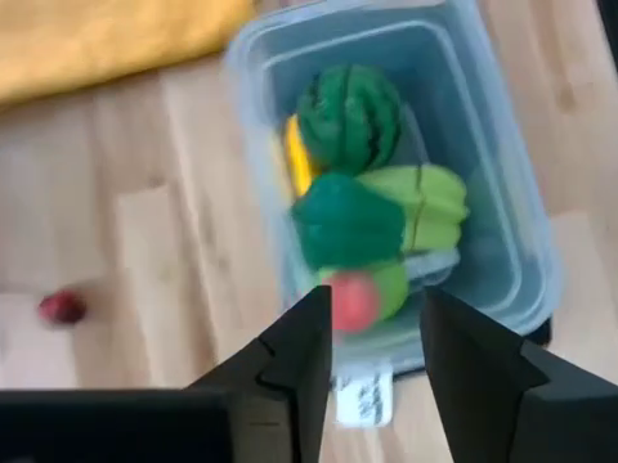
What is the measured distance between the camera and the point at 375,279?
8.20 inches

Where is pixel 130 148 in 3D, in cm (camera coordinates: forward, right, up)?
(28.5, -11.6, 5.5)

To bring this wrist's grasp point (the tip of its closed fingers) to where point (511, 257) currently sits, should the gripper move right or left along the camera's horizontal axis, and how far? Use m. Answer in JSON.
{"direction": "right", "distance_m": 0.084}

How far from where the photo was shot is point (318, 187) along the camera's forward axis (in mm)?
200

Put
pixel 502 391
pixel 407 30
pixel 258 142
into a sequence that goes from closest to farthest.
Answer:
pixel 502 391, pixel 258 142, pixel 407 30

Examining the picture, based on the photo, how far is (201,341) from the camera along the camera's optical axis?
272 millimetres

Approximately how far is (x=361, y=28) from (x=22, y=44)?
216 millimetres

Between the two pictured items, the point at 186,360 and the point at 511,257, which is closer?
the point at 511,257

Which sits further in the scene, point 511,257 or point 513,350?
point 511,257

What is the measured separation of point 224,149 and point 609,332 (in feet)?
0.943

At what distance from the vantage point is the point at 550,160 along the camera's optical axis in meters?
0.277

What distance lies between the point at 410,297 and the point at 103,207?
0.673 feet

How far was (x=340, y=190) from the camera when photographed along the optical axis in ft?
0.649

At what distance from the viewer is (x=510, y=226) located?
201 mm

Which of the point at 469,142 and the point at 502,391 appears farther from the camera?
the point at 469,142

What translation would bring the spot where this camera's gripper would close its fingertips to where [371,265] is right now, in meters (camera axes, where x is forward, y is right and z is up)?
(0.100, 0.012, 0.003)

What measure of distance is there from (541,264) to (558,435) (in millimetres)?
152

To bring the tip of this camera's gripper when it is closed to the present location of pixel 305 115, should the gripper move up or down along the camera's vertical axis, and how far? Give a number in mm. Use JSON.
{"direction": "up", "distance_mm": 82}

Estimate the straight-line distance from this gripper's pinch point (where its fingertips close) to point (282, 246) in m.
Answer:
0.090

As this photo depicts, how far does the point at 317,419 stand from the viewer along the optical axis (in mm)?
82

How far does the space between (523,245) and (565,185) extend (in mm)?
118

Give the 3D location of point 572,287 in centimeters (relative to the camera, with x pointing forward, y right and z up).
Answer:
(26.7, 17.9, -3.8)

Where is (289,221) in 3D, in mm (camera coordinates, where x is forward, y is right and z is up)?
(200, -9, 5)

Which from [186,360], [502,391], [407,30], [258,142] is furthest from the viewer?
[186,360]

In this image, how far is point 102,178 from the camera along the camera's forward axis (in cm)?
28.3

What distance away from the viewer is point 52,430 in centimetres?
3.7

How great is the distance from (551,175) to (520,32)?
0.106 meters
